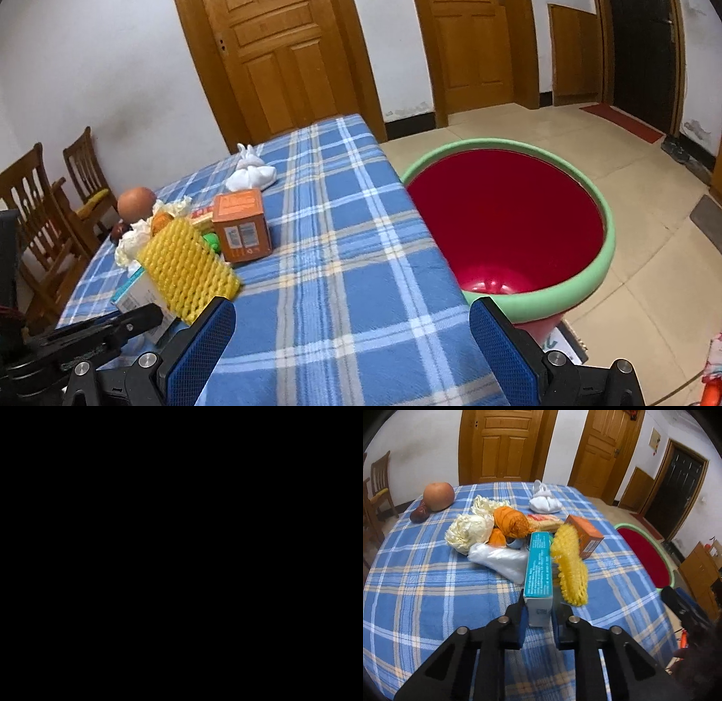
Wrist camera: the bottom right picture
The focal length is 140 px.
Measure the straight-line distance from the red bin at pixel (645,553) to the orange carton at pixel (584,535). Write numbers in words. thirty-seven centimetres
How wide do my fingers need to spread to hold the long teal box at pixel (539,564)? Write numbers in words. two centimetres
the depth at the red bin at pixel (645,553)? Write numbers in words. thirty-seven centimetres
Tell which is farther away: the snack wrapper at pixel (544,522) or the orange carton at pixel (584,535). the snack wrapper
